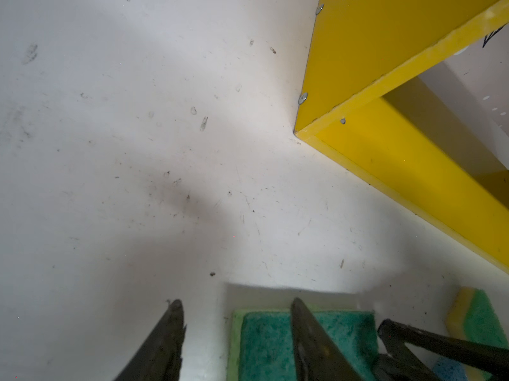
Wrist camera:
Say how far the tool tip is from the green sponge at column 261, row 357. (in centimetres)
The green sponge at column 261, row 357 is 4.8 cm away.
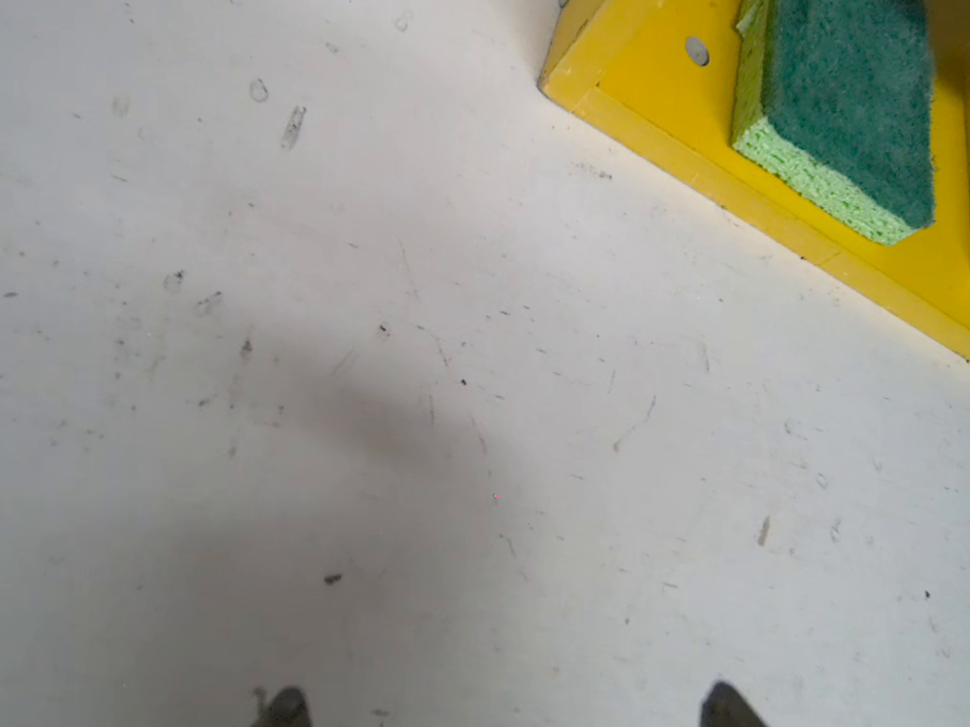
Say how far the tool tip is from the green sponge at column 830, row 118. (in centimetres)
The green sponge at column 830, row 118 is 18.1 cm away.
